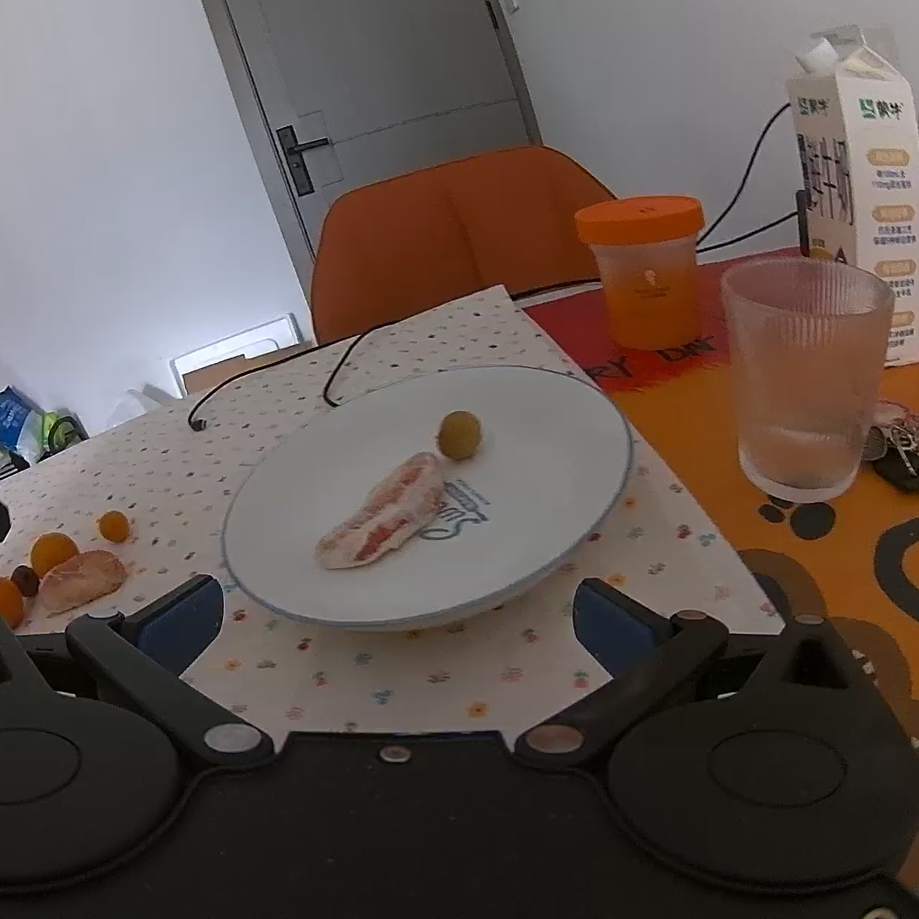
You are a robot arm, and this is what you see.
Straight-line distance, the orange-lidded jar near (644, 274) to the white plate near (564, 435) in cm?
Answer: Estimated: 16.5 cm.
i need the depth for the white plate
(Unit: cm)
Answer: About 28.3 cm.
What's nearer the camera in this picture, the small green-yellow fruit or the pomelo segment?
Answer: That's the pomelo segment.
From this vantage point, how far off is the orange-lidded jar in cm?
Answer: Its depth is about 35.4 cm.
